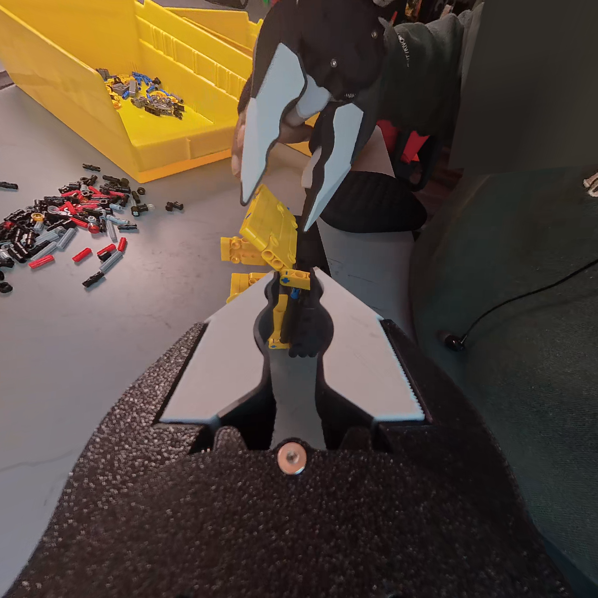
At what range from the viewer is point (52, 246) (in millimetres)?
214

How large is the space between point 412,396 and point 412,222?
13.96 inches

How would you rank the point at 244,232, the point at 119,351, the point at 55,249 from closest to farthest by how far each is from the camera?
the point at 244,232 → the point at 119,351 → the point at 55,249

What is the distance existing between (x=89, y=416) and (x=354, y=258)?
0.909ft

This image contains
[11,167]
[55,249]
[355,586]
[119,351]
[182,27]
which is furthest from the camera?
[182,27]

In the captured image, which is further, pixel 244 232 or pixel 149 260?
pixel 149 260

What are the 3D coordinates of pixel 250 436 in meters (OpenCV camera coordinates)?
(-0.033, 0.094, 0.171)

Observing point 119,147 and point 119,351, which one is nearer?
point 119,351

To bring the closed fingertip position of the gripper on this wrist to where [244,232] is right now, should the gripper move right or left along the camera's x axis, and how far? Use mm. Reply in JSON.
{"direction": "left", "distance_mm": 31}

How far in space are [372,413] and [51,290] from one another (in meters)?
0.25

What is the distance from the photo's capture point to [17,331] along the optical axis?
17.4 centimetres

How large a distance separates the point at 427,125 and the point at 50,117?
1.604 feet

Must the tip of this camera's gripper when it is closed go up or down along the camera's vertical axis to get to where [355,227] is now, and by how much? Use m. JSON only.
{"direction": "up", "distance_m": 0.080}

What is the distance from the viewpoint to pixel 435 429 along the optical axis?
0.06 m

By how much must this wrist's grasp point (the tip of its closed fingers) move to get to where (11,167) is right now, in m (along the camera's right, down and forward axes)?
(-0.295, -0.121, 0.105)

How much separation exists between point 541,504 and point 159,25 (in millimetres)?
675

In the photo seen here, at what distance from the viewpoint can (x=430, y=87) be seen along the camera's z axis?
29.4 cm

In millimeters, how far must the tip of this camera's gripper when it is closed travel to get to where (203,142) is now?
250

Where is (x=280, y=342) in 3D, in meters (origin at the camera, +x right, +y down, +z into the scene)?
(-0.014, 0.033, 0.189)

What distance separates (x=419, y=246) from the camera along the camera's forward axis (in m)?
0.31

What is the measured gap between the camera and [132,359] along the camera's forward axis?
18.2cm

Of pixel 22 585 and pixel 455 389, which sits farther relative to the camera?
pixel 455 389

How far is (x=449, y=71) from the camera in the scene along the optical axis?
0.29 metres

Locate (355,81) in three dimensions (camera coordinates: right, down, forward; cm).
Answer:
(4.2, -15.9, 18.4)

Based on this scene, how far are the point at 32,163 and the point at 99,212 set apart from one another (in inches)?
4.44

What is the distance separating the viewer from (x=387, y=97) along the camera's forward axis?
0.942ft

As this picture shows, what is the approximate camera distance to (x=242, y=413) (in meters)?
0.07
